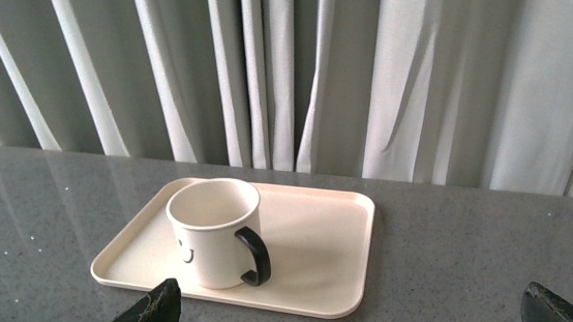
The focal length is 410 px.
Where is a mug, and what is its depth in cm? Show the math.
Location: (212, 213)
Endpoints: (209, 179), (226, 287)
Apparent size = sqrt((226 - 209)^2 + (287 - 179)^2) = 109 px
Physical size ≈ 12.1 cm
Distance from the camera = focal length * physical size / apparent size = 410 * 12.1 / 109 = 45.5 cm
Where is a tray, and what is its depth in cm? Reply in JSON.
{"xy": [315, 229], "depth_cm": 52.8}
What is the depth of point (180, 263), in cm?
47.6
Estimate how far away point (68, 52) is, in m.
0.659
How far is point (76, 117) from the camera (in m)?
0.727
